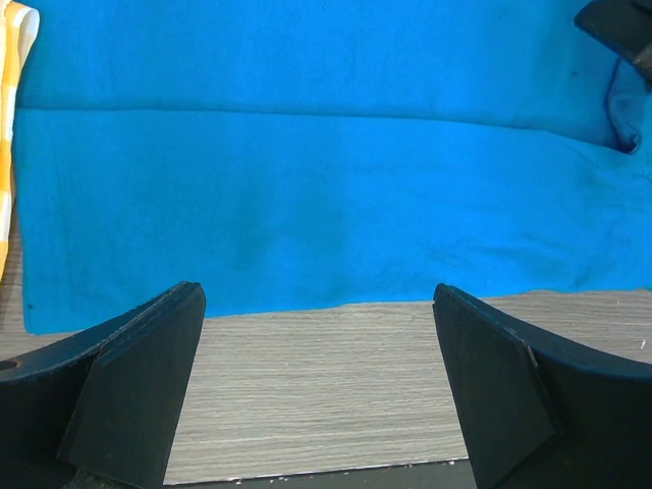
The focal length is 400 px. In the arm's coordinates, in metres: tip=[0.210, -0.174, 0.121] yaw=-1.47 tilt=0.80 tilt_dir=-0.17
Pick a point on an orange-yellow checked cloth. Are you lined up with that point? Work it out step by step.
Orange-yellow checked cloth: at (18, 30)
Where the gripper would land, going straight down: (272, 257)
Gap right in the picture ≈ -0.123 m
Gap up in the picture ≈ 0.116 m
Picture right, in the arm's axes = (cos(yaw), sin(yaw)) = (cos(-1.47), sin(-1.47)) = (0.101, -0.995)
Picture up, in the arm's axes = (-sin(yaw), cos(yaw)) = (0.995, 0.101)
Move = gap right * picture right + gap up * picture up = -0.123 * (0.101, -0.995) + 0.116 * (0.995, 0.101) = (0.103, 0.134) m
Goal = tip + move = (0.210, -0.174) + (0.103, 0.134) = (0.313, -0.040) m
Distance to move = sqrt(0.103^2 + 0.134^2) = 0.169 m
Lined up (within 0.02 m)? 0.169 >= 0.02, so no
